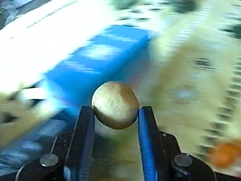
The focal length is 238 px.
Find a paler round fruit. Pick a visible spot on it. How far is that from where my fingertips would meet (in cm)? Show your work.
Where the fingertips would meet: pixel (114, 123), depth ≈ 12.9 cm
Paler round fruit: pixel (115, 110), depth ≈ 11.5 cm
Forward = object depth - fingertip depth = 11.5 - 12.9 = -1.4 cm
Right of the fingertips ≈ 0.1 cm
Down from the fingertips ≈ -1.1 cm
Total distance = sqrt(forward^2 + right^2 + down^2) = sqrt((-1.4)^2 + 0.1^2 + (-1.1)^2) = 1.8 cm
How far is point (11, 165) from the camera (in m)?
0.234
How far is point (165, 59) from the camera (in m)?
0.548
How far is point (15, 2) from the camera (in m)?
1.567
